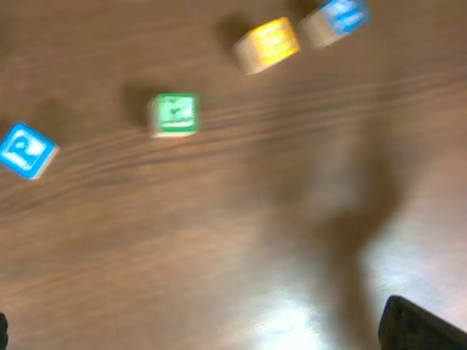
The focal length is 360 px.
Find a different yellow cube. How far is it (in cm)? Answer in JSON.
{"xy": [268, 44], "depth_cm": 29.3}
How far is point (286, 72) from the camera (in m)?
0.331
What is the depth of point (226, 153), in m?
0.319
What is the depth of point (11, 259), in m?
0.281
